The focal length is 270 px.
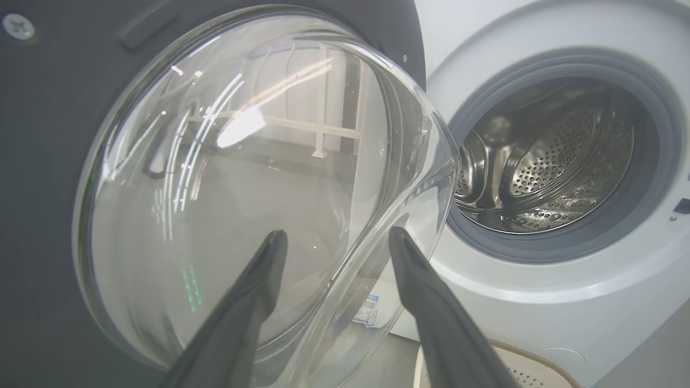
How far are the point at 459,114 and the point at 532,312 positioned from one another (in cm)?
41.0

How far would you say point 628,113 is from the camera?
1.057 feet

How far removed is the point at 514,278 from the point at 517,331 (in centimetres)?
13.3

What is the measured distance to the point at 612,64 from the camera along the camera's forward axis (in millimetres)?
309

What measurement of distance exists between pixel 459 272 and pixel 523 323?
171 mm

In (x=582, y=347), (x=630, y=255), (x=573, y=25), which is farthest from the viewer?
(x=582, y=347)

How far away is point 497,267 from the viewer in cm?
49.0

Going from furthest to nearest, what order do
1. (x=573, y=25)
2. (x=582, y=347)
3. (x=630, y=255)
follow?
(x=582, y=347)
(x=630, y=255)
(x=573, y=25)

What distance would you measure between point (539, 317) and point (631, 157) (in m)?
0.328

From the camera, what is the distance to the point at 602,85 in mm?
317

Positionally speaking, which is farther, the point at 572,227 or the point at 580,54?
the point at 572,227

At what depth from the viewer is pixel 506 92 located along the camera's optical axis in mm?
355

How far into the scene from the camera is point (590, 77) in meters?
0.321

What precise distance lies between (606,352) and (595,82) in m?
0.530

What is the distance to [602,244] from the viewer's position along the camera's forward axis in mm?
417

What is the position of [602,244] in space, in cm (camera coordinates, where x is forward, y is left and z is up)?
(41.7, -42.1, -9.1)

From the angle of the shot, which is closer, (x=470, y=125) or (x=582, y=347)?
(x=470, y=125)

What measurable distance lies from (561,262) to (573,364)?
0.273 meters

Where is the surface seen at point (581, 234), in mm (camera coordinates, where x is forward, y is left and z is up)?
(424, -390, -76)

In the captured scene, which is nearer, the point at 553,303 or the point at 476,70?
the point at 476,70

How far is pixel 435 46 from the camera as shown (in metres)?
0.340

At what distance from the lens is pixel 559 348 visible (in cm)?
52.3

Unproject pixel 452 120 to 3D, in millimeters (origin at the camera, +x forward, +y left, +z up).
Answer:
(385, -158, 98)
